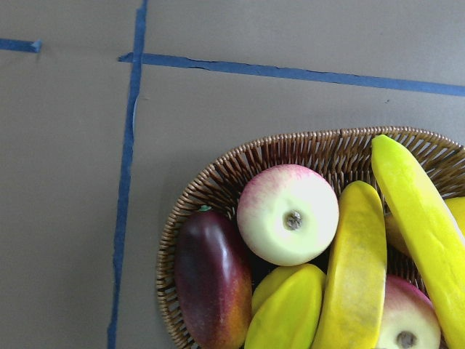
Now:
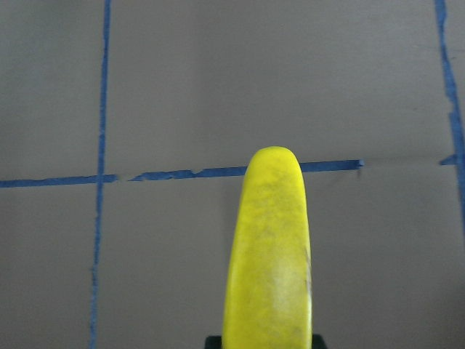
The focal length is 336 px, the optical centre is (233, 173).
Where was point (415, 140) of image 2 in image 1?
[100, 31]
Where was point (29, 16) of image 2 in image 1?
out of view
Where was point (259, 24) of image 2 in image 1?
out of view
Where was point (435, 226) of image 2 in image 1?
[101, 120]
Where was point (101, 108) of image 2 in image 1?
out of view
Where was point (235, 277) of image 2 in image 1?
out of view
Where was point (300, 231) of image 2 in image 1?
out of view
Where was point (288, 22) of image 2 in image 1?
out of view
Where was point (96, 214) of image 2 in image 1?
out of view
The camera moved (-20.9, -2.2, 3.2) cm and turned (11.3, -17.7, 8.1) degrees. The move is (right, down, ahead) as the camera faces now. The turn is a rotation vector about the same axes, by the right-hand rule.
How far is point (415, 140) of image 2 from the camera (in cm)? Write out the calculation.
Same point in image 1: (100, 31)
Lens distortion: small
With the camera's turn undone = (100, 31) rotated by (-11.3, 17.7, -8.1) degrees = (202, 122)
Disparity in x = 202 - 415 = -213 px
Pixels from centre = 202 - 233 = -31 px
Depth = (focal length × move right - pixels from centre × move ahead) / disparity = (336 × (-20.9) - (-31) × 3.2) / (-213) = (-7022.4 - (-99.2)) / (-213) = -6923.2 / (-213) = 32.5 cm
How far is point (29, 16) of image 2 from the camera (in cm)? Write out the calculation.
Same point in image 1: out of view, so can't triangulate
Estimated depth ≈ 51.8 cm
